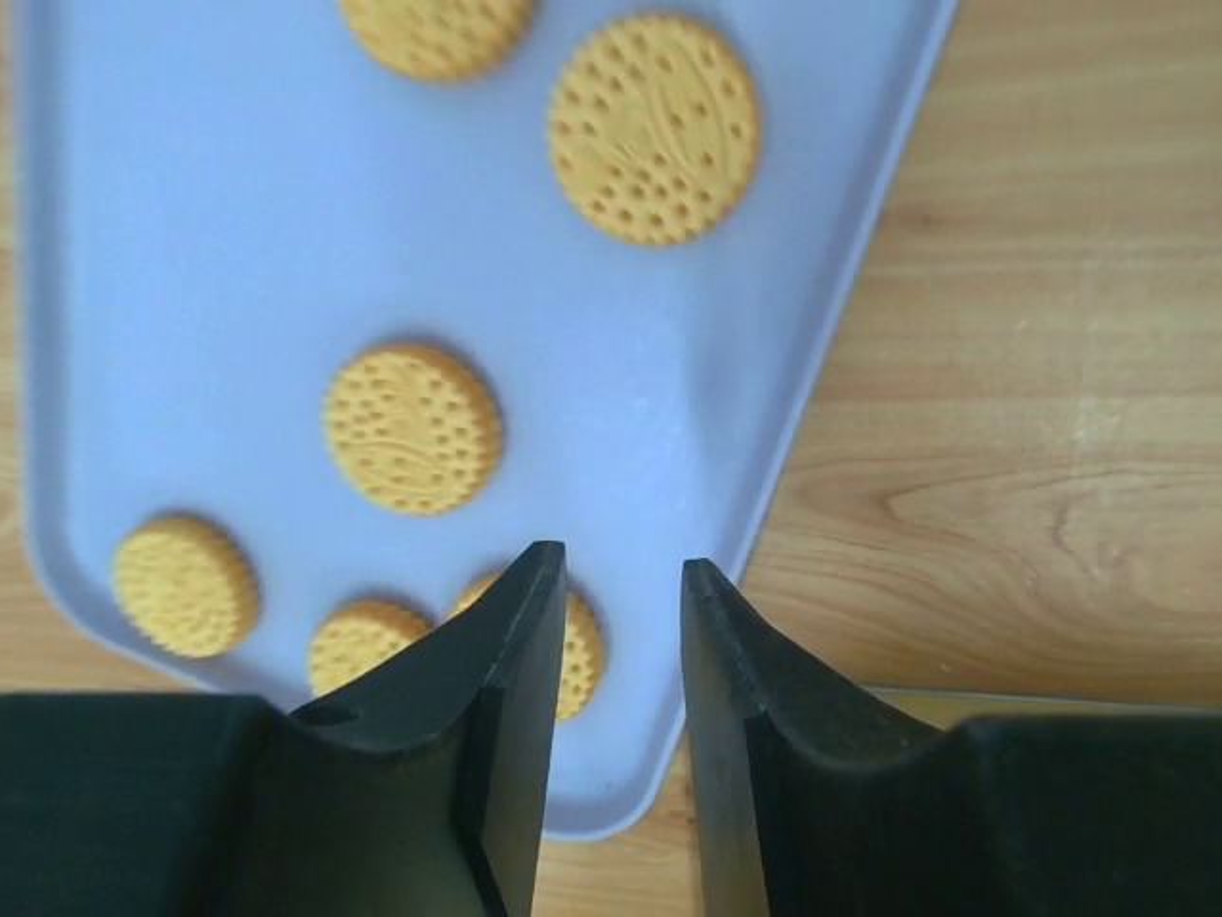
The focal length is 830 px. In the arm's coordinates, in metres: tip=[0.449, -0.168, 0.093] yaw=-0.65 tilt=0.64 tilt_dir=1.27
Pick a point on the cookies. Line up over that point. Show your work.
Cookies: pixel (411, 428)
Going straight down, the gripper lands at: (688, 470)
Gap right in the picture ≈ -0.075 m
Gap up in the picture ≈ 0.007 m
Picture right, in the arm's axes = (cos(yaw), sin(yaw)) = (cos(-0.65), sin(-0.65)) = (0.796, -0.605)
Picture up, in the arm's axes = (-sin(yaw), cos(yaw)) = (0.605, 0.796)
Move = gap right · picture right + gap up · picture up = -0.075 · (0.796, -0.605) + 0.007 · (0.605, 0.796) = (-0.055, 0.051) m
New position = tip + move = (0.449, -0.168) + (-0.055, 0.051) = (0.394, -0.117) m
Length of the move = √((-0.055)² + 0.051²) = 0.075 m
Already lined up (within 0.02 m)? 0.075 ≥ 0.02, so no
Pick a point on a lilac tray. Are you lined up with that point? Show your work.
Lilac tray: pixel (182, 230)
Going straight down, the gripper lands at: (688, 470)
Gap right in the picture ≈ -0.145 m
Gap up in the picture ≈ 0.058 m
Picture right, in the arm's axes = (cos(yaw), sin(yaw)) = (cos(-0.65), sin(-0.65)) = (0.796, -0.605)
Picture up, in the arm's axes = (-sin(yaw), cos(yaw)) = (0.605, 0.796)
Move = gap right · picture right + gap up · picture up = -0.145 · (0.796, -0.605) + 0.058 · (0.605, 0.796) = (-0.080, 0.134) m
New position = tip + move = (0.449, -0.168) + (-0.080, 0.134) = (0.369, -0.034) m
Length of the move = √((-0.080)² + 0.134²) = 0.156 m
Lined up (within 0.02 m)? 0.156 ≥ 0.02, so no
